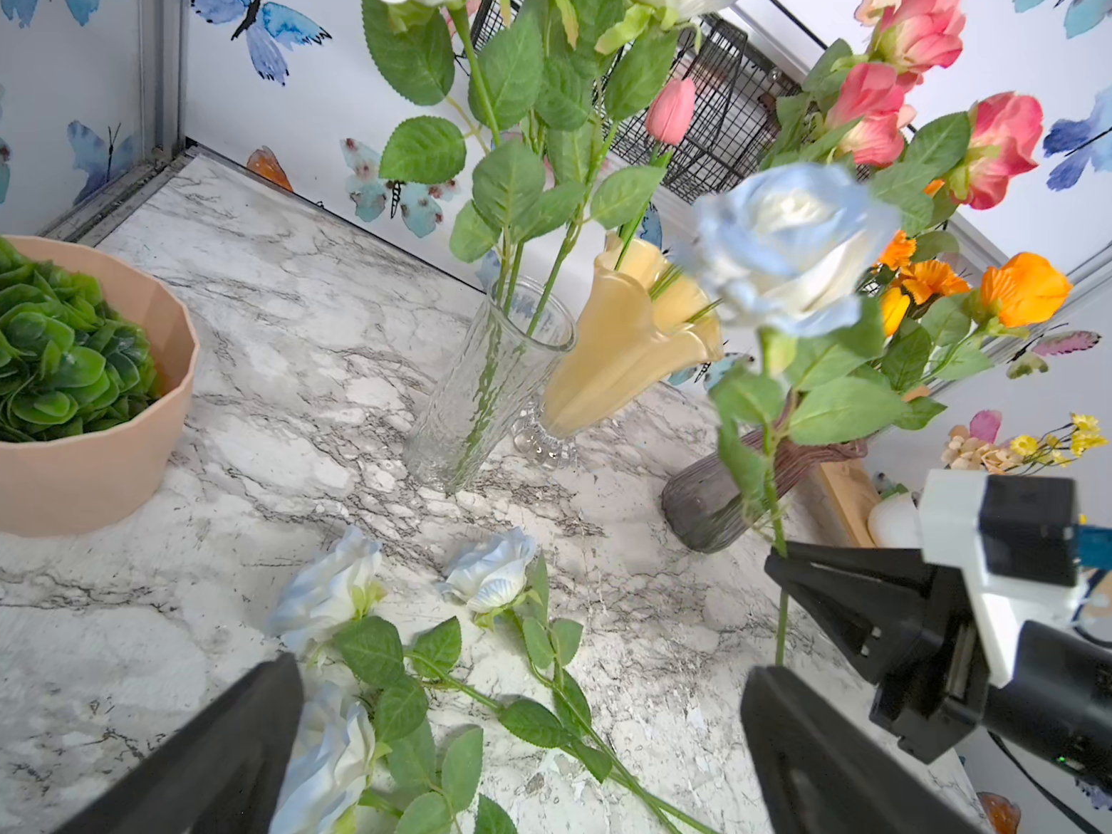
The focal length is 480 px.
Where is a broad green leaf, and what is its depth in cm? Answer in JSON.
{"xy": [425, 149], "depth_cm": 26.5}
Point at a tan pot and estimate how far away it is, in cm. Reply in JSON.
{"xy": [69, 485], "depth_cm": 25.6}
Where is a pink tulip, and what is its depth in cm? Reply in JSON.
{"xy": [672, 108], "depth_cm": 37.8}
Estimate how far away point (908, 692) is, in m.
0.227
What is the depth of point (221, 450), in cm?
38.2
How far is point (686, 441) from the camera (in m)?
0.740
